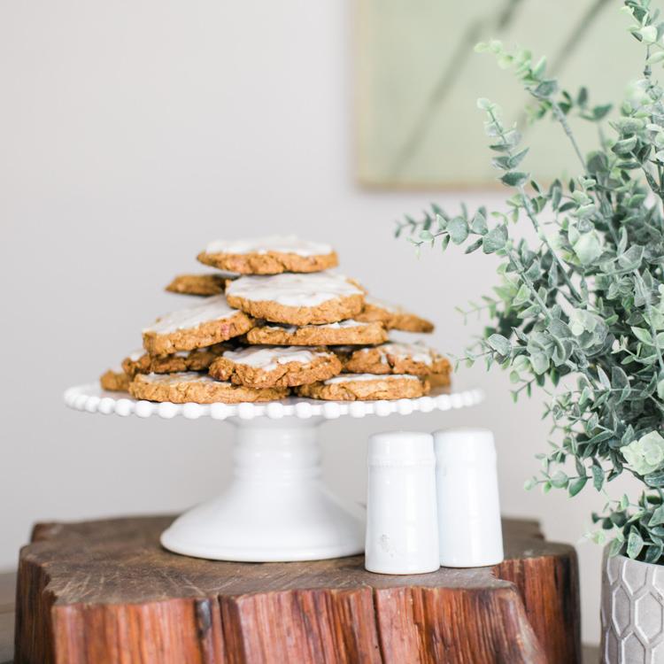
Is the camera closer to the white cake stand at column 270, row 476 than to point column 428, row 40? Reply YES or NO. YES
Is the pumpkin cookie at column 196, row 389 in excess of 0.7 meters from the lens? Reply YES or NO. YES
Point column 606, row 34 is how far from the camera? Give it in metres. 1.267 meters
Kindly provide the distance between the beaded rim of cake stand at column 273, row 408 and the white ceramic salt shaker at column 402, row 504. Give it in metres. 0.101 meters
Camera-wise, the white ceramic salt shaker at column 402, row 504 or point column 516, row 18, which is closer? the white ceramic salt shaker at column 402, row 504
